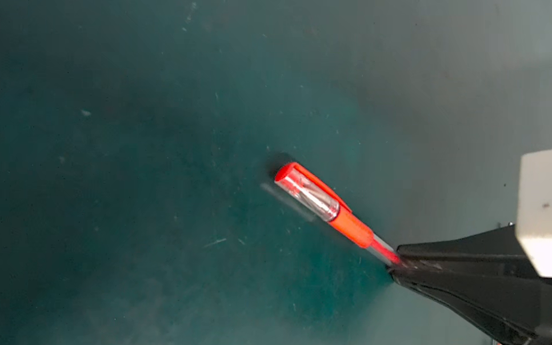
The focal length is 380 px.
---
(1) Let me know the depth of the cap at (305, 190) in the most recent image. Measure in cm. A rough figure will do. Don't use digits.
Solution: Seventeen centimetres.
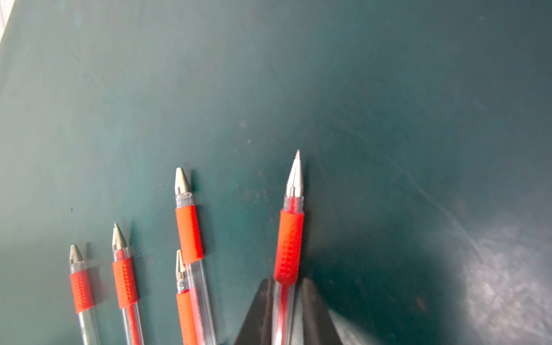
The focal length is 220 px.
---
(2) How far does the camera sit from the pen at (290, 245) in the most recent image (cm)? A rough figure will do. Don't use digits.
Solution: Ten centimetres.
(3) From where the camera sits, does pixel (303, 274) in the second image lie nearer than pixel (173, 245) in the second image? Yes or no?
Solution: Yes.
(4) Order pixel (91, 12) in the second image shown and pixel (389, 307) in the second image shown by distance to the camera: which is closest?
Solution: Pixel (389, 307) in the second image shown.
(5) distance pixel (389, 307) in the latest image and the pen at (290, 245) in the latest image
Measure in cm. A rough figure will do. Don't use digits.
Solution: Four centimetres.
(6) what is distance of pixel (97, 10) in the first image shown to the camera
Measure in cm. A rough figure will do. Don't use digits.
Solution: Thirteen centimetres.
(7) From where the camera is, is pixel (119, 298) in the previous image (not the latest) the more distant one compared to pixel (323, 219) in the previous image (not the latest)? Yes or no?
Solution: No.
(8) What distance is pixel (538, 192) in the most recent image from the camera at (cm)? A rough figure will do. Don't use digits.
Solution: Six centimetres.
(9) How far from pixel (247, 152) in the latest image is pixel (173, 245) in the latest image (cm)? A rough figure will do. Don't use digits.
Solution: Eight centimetres.
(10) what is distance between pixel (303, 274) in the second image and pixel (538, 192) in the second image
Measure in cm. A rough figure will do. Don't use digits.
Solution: Nine centimetres.
